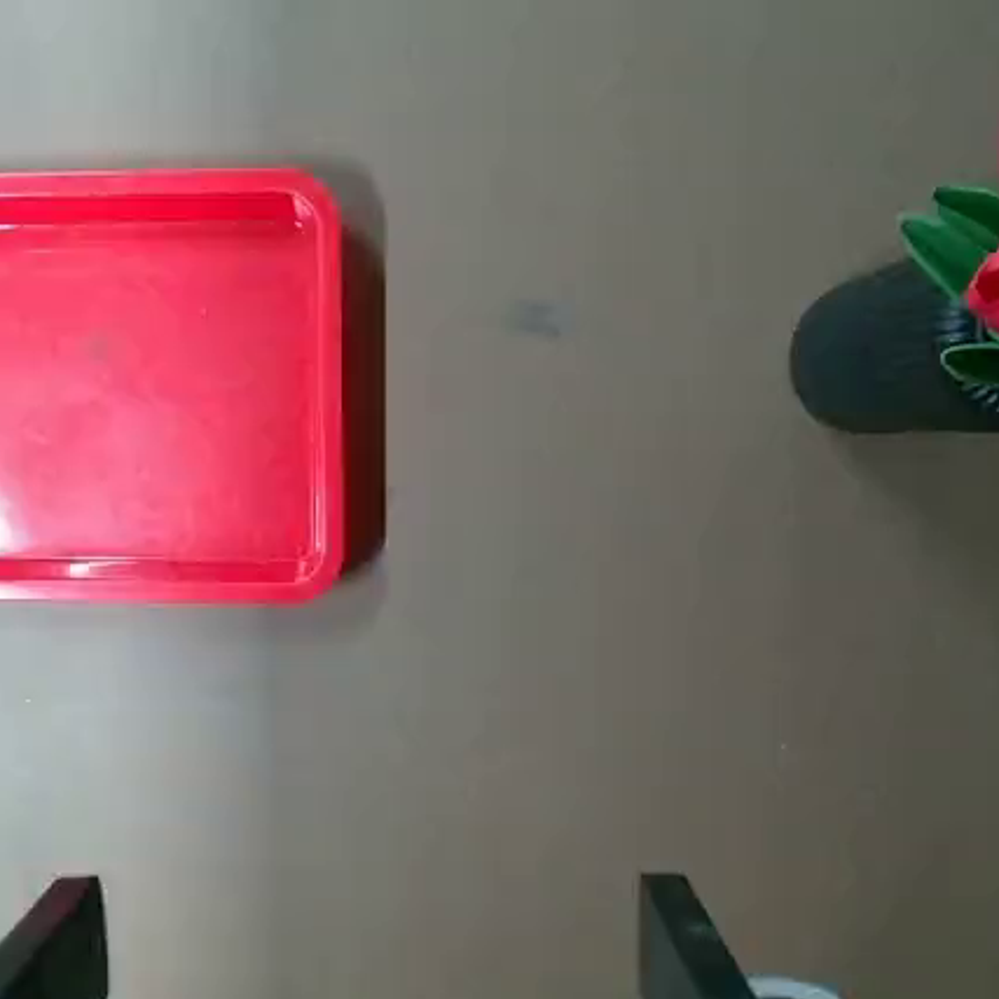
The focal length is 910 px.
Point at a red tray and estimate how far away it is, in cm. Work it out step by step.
Pixel: (85, 363)
Endpoints: (77, 174), (81, 598)
Span in the image = √((81 − 77)² + (598 − 174)²) = 424 px
Actual span ≈ 26.0 cm
Distance from the camera = focal length × actual span / span in the image = 910 × 26.0 / 424 = 55.8 cm
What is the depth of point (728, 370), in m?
0.566
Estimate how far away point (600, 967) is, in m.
0.627
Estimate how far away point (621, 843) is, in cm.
61.4
